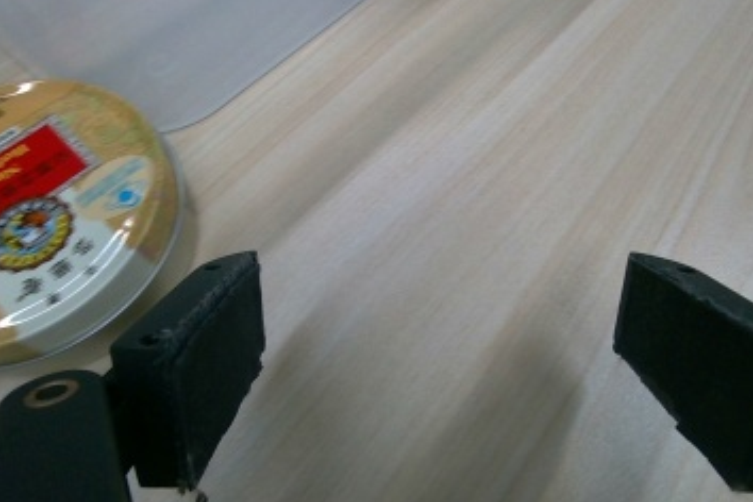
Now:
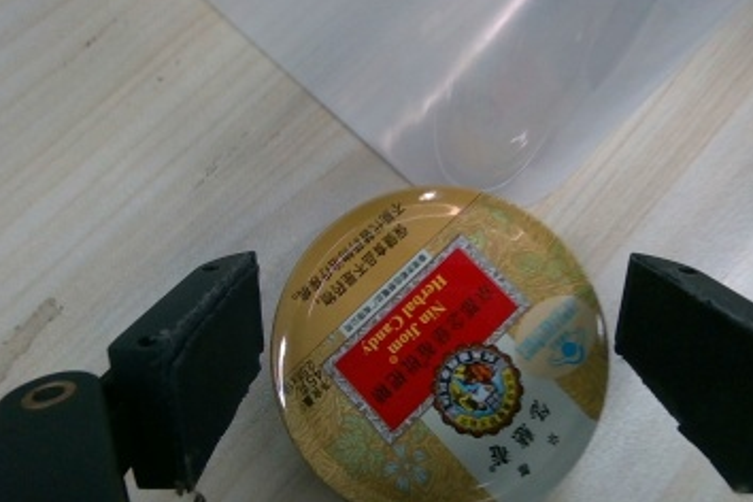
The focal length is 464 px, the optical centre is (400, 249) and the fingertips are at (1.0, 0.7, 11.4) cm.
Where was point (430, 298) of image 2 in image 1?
[8, 162]
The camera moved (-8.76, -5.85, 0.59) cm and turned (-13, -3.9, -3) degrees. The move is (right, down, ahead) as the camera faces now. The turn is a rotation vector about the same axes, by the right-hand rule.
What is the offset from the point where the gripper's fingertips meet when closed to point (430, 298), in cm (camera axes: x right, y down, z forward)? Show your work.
In image 1: (8, 162)
Lens distortion: small
With the camera's turn undone = (8, 162) rotated by (13, 3.9, 3) degrees = (41, 34)
Disparity in x = 41 − 430 = -389 px
Pixels from centre = 41 − 400 = -359 px
Depth = (focal length × move right − pixels from centre × move ahead) ÷ disparity = (464 × (-8.76) − (-359) × 0.59) ÷ (-389) = (-4064.64 − (-211.81)) ÷ (-389) = -3852.83 ÷ (-389) = 9.9 cm
Right of the camera = (x − centre x) × depth ÷ focal length = (430 − 400) × 9.9 ÷ 464 = 0.6 cm
Down from the camera = (y − centre y) × depth ÷ focal length = (298 − 249) × 9.9 ÷ 464 = 1.0 cm
Offset = (right, down, depth) − fingertips = (0.6, 1.0, 9.9) − (1.0, 0.7, 11.4) = (-0.4, 0.3, -1.5) cm
If I closed now, would that point be between the fingertips? yes
